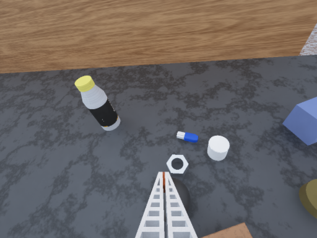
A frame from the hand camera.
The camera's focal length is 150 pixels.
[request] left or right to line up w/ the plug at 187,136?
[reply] My answer: right.
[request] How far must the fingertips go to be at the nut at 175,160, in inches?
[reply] roughly 4.8 inches
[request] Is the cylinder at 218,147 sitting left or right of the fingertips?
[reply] Right.
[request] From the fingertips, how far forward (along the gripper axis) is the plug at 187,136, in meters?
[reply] The plug at 187,136 is 0.138 meters ahead.
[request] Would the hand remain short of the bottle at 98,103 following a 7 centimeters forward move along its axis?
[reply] Yes
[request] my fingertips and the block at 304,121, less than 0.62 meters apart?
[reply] Yes
